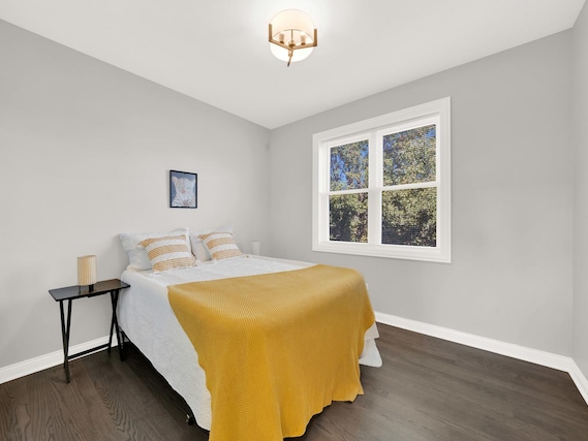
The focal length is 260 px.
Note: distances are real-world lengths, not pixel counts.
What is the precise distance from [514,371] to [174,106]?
415cm

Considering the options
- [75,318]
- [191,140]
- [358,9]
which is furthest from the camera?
[191,140]

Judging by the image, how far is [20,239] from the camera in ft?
6.51

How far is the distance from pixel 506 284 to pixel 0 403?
398 centimetres

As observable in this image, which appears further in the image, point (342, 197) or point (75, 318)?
point (342, 197)

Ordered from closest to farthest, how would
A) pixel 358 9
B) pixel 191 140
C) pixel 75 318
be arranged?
1. pixel 358 9
2. pixel 75 318
3. pixel 191 140

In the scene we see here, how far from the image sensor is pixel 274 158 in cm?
426

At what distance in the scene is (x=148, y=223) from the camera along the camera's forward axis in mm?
2765

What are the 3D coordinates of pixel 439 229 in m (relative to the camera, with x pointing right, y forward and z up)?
(1.53, 2.80, -0.10)

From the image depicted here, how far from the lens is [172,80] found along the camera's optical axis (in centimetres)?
279

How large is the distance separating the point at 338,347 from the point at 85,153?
8.91 ft

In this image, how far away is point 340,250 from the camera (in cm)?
347

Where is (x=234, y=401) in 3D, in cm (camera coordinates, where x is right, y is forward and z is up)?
(-27, 117, -82)

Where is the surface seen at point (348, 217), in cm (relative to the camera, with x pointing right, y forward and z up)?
(73, 354, 4)

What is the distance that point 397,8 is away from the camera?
190 cm

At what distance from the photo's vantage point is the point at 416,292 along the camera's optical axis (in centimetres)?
286

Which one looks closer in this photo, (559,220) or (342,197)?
(559,220)

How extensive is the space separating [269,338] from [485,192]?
2.42 meters

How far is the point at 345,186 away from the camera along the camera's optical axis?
11.8 ft

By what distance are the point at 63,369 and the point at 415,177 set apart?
3.81 m

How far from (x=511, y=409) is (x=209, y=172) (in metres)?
3.53

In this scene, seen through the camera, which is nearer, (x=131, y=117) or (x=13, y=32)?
(x=13, y=32)

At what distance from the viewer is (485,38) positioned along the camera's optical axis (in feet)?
7.34
